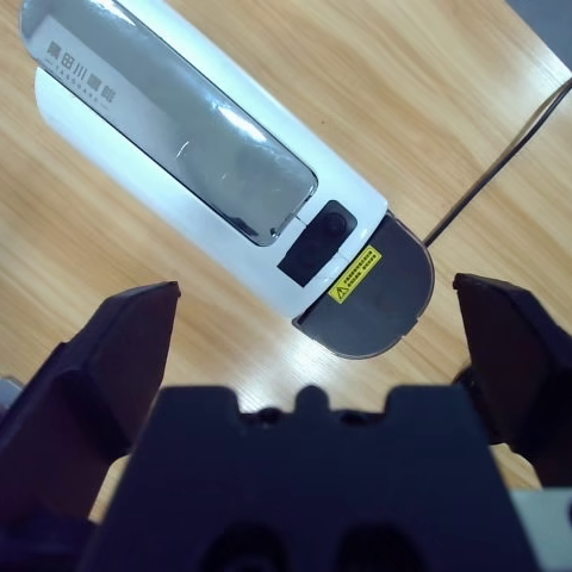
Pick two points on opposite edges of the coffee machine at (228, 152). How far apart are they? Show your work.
Physical span ≈ 9.3 cm
Edge pixels: (168, 223), (273, 99)
Span in the image = √((273 − 168)² + (223 − 99)²) = 162 px
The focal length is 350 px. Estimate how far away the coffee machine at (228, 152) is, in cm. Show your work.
Distance = focal length × physical span ÷ span in the image = 350 × 9.3 ÷ 162 = 20.1 cm
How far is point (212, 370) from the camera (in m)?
0.418
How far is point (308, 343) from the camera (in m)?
0.423
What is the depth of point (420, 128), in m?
0.404
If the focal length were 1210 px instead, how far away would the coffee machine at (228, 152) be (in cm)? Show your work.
Distance = focal length × physical span ÷ span in the image = 1210 × 9.3 ÷ 162 = 69.5 cm
